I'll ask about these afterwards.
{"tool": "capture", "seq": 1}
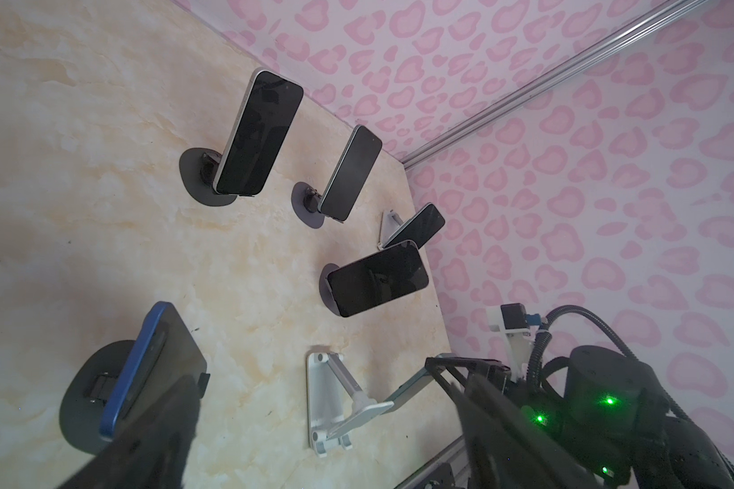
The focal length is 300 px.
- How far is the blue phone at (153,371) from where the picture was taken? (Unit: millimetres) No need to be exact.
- 184 mm.
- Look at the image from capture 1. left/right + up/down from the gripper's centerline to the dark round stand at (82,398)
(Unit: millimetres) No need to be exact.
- Left 201 mm; down 146 mm.
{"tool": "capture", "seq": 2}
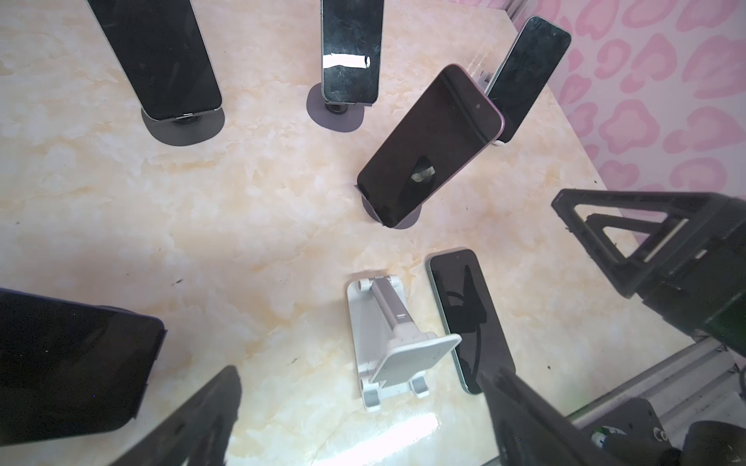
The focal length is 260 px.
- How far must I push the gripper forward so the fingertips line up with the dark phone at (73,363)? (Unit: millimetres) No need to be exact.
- 52 mm.
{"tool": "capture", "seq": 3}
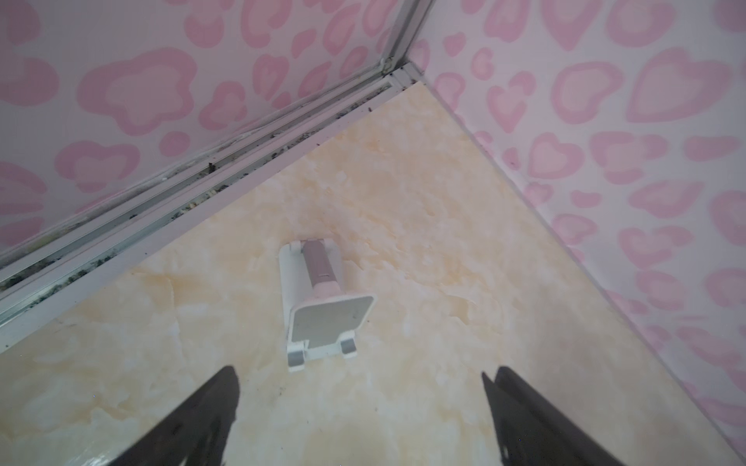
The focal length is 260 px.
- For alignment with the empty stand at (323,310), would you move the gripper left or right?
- Left.
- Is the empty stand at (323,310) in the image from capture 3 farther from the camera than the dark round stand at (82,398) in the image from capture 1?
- No.
